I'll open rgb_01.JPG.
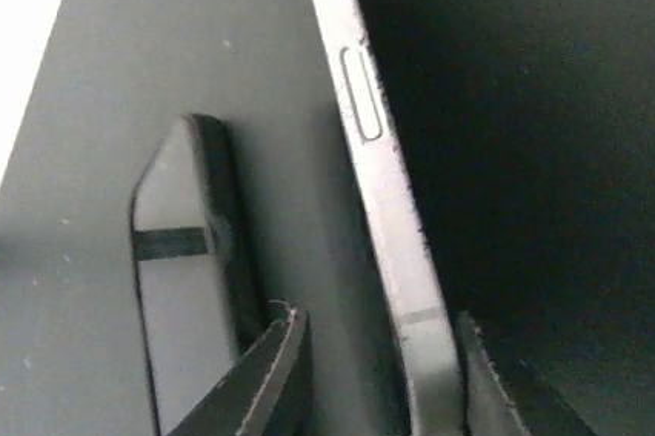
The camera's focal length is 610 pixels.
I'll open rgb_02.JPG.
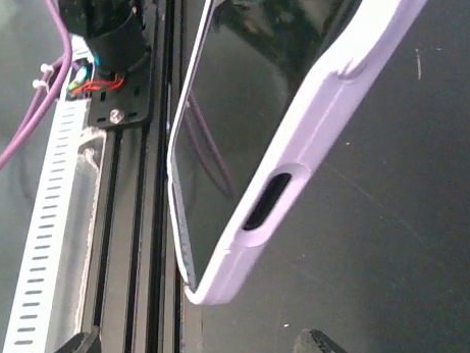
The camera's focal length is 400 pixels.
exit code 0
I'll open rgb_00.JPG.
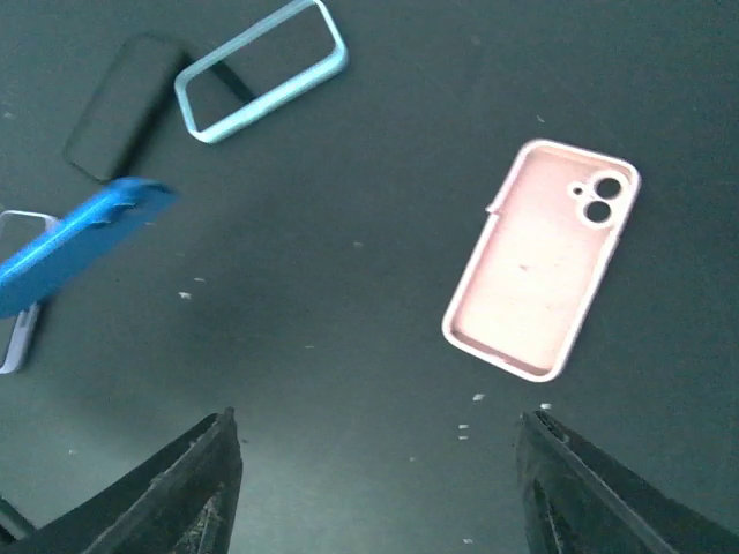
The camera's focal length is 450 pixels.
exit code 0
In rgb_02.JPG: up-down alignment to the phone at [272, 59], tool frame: Up: 0.06 m.
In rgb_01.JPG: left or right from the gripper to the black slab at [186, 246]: Left.
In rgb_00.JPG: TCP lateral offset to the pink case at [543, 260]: Right: 0.11 m.
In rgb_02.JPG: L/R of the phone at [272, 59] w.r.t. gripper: Right.
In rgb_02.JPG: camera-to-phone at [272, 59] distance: 0.09 m.
